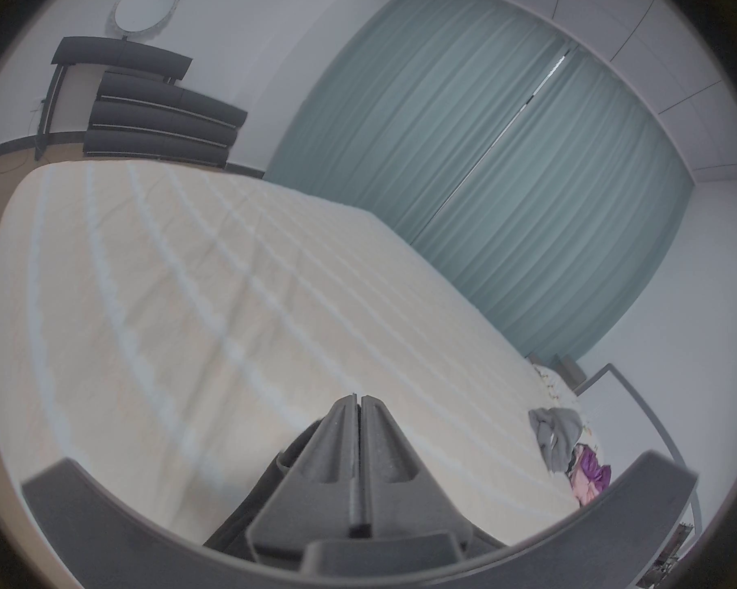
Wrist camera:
Tell me: the spot at pixel 402,116 or the spot at pixel 327,185, which is nearer the camera? Answer: spot at pixel 402,116
What is the distance between the camera and the spot at pixel 337,122 in centimetres? Answer: 147
how far the spot at pixel 463,257 from the spot at pixel 323,342
Use centimetres. Answer: 145
Which is the far one, the spot at pixel 323,342 or the spot at pixel 380,205? Answer: spot at pixel 380,205
What's the distance to the spot at pixel 463,257 from the camera position in centimetres? Answer: 145
